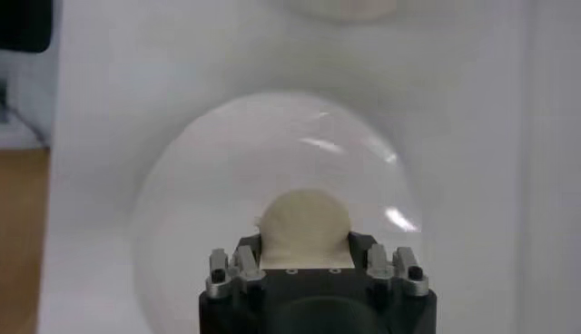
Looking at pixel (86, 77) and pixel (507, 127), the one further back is pixel (507, 127).
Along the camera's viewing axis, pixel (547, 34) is 431 mm out.
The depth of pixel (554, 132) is 425 mm.
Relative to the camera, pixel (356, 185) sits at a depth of 357 mm.
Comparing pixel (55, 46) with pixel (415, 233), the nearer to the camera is pixel (415, 233).
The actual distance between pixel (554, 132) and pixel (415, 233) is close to 270 mm.
